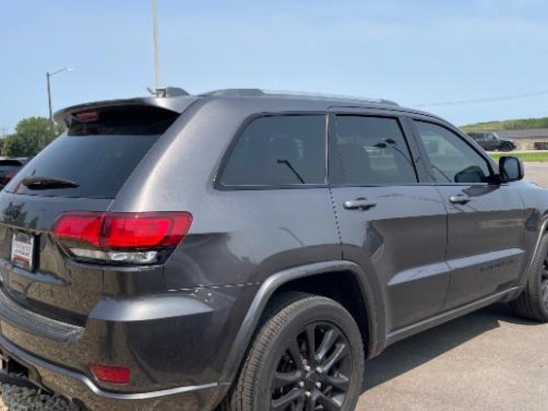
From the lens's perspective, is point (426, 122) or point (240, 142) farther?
point (426, 122)

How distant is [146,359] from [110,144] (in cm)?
109

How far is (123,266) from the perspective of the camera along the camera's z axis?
8.06ft

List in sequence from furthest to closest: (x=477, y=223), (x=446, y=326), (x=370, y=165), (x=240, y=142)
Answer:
(x=446, y=326) → (x=477, y=223) → (x=370, y=165) → (x=240, y=142)

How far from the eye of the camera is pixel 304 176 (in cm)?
311

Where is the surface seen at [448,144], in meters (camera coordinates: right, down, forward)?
(1.25, -0.44, 4.34)

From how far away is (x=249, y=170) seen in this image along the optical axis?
2.89 m

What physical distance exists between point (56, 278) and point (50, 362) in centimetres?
39

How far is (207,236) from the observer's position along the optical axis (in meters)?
2.57

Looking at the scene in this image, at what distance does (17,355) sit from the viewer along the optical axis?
2.96 meters

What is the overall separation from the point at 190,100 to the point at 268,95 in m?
0.48

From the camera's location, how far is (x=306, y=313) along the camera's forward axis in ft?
9.48

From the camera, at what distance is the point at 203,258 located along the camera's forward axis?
100 inches

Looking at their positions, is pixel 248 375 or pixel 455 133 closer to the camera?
pixel 248 375

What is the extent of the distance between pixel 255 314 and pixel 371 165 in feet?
4.24

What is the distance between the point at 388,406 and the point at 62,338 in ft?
6.39

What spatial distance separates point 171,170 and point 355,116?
1378mm

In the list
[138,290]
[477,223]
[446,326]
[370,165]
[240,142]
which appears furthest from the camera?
[446,326]

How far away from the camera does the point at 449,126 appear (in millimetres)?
4320

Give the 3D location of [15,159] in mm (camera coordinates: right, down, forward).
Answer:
(-7574, -1340, 17858)

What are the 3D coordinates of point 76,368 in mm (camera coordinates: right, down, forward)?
(-844, 697, 2603)

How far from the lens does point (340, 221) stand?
3099 millimetres
